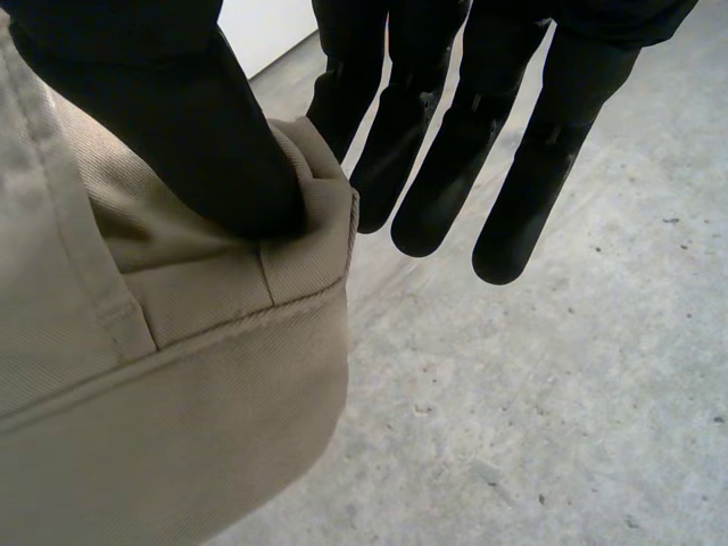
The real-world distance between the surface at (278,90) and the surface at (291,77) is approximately 0.043 metres.
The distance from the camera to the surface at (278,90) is 0.984 metres.
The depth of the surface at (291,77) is 0.992 metres.
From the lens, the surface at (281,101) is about 0.966 metres away.
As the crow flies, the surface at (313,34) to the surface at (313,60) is 0.084 metres.
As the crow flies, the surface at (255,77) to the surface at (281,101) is 0.107 metres.
